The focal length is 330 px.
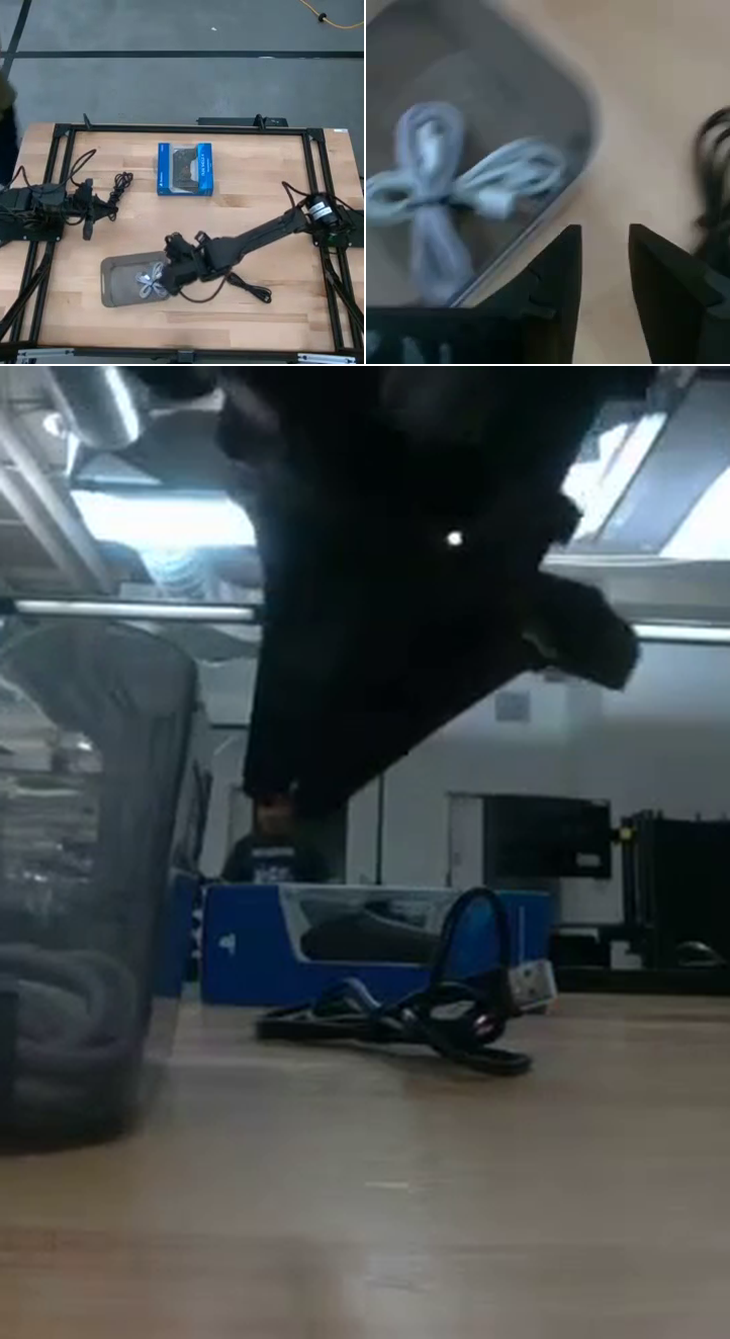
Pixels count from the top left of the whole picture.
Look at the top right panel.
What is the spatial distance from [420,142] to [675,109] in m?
0.144

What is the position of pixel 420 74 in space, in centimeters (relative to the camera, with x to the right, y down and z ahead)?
(-8.0, -6.8, 21.3)

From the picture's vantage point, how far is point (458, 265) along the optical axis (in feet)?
0.576

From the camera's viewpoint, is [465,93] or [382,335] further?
[465,93]

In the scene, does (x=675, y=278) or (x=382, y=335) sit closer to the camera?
(x=382, y=335)

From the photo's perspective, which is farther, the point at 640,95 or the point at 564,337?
the point at 640,95

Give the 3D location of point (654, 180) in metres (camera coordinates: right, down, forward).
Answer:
(0.059, -0.001, 0.177)

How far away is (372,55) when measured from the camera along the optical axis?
0.221 m

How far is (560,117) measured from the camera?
0.633ft

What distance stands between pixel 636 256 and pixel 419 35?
0.203m

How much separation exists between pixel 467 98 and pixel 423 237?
86mm

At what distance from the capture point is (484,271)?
18.3 cm

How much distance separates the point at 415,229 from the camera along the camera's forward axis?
179mm

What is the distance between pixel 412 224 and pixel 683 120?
6.56 inches

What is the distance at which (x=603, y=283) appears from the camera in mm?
174

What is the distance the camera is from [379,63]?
21.9 cm

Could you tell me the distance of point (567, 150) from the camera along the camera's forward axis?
18.9 cm
